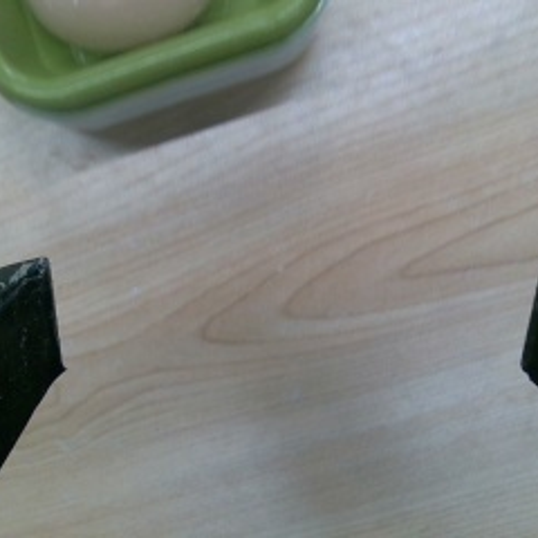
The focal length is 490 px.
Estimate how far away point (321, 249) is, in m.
0.155
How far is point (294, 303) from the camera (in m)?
0.157
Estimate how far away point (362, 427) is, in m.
0.159
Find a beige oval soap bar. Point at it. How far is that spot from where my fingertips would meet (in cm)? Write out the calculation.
Where the fingertips would meet: pixel (284, 297), depth ≈ 11.2 cm
Beige oval soap bar: pixel (106, 25), depth ≈ 12.2 cm
Ahead = object depth − fingertip depth = 12.2 − 11.2 = 1.0 cm
Right of the fingertips ≈ -4.4 cm
Down from the fingertips ≈ -6.8 cm
Distance = √(ahead² + right² + down²) = √(1.0² + (-4.4)² + (-6.8)²) = 8.2 cm
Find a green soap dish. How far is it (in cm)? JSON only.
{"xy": [79, 86], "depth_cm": 11.7}
